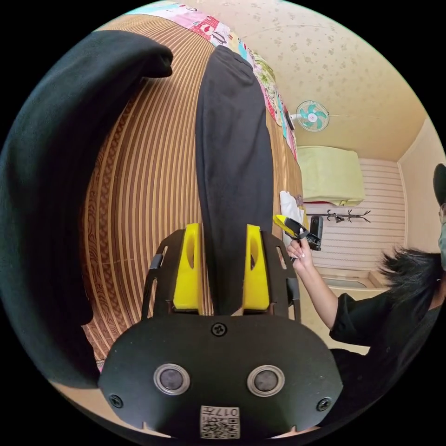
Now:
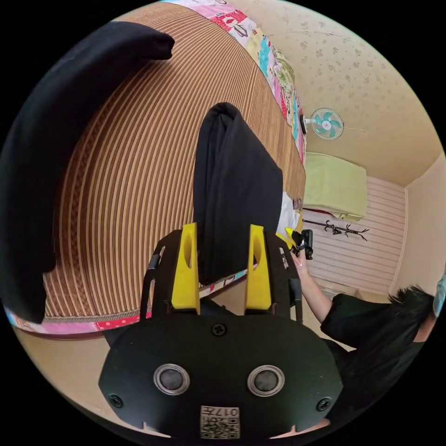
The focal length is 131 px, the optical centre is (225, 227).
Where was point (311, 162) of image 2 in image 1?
[302, 156]
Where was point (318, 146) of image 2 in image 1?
[307, 139]
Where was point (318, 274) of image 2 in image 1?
[329, 264]
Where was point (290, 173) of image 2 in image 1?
[287, 172]
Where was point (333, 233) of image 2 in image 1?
[337, 221]
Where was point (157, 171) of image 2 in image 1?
[180, 196]
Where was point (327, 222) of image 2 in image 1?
[329, 212]
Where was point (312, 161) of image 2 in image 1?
[304, 155]
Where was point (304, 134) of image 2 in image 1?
[292, 131]
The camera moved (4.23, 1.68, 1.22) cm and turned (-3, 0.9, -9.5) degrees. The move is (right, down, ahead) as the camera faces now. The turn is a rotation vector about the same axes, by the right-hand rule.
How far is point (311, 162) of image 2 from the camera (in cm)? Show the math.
In image 1: (302, 156)
Lens distortion: too large to triangulate
Depth by eye ≈ 179.9 cm
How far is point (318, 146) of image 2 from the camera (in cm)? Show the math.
In image 1: (307, 139)
Lens distortion: too large to triangulate
Depth by eye ≈ 151.4 cm
